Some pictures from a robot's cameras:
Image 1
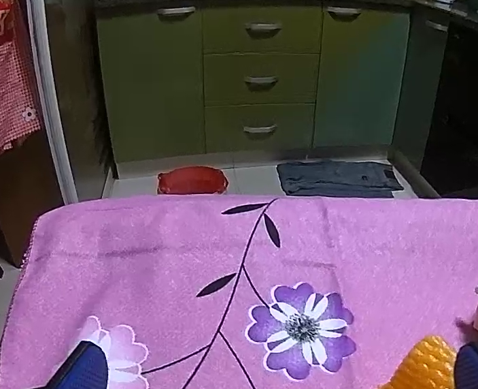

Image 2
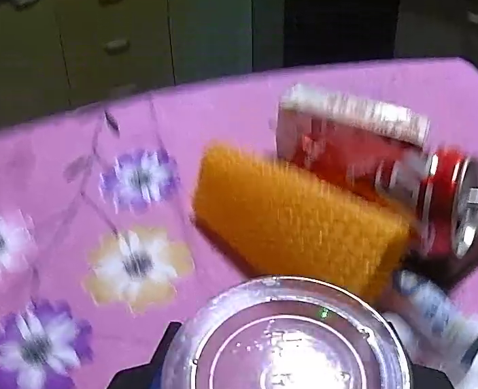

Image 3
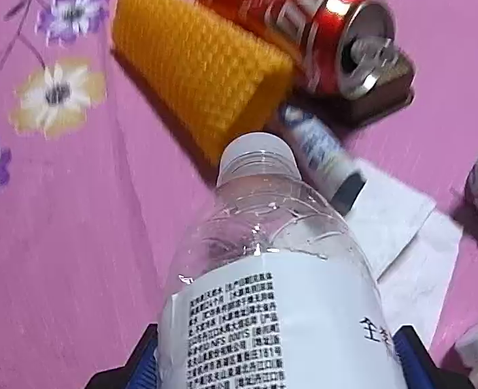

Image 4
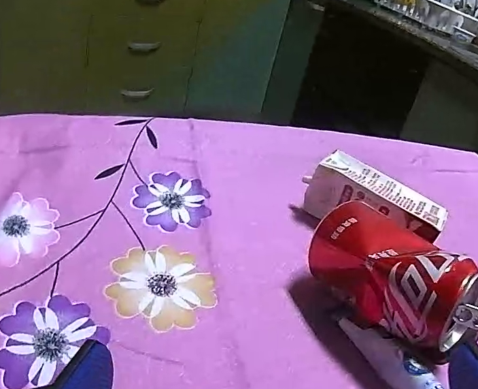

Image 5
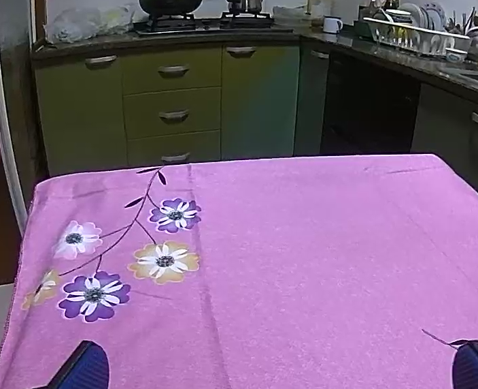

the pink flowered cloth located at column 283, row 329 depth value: 13.6 inches
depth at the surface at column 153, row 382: 11.5 inches
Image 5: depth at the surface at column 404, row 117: 52.9 inches
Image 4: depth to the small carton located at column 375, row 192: 12.6 inches
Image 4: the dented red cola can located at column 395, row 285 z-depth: 8.9 inches
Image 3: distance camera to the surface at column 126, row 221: 8.7 inches
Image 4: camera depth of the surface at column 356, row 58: 55.4 inches
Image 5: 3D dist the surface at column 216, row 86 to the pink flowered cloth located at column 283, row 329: 68.2 inches
